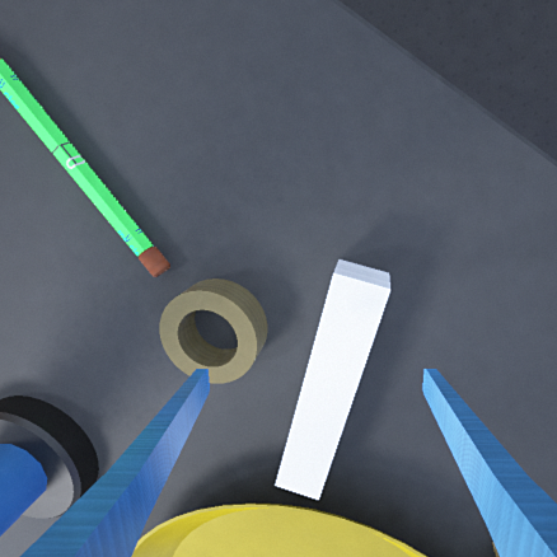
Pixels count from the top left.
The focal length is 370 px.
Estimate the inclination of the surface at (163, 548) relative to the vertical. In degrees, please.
52
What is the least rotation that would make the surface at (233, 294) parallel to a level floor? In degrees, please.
89
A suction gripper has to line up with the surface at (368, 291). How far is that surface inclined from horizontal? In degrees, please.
1
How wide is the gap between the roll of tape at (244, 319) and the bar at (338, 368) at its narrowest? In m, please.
0.027
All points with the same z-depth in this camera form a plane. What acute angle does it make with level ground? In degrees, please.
23
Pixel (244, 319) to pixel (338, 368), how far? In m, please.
0.050
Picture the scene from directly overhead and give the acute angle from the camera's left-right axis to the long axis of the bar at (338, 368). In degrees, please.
78
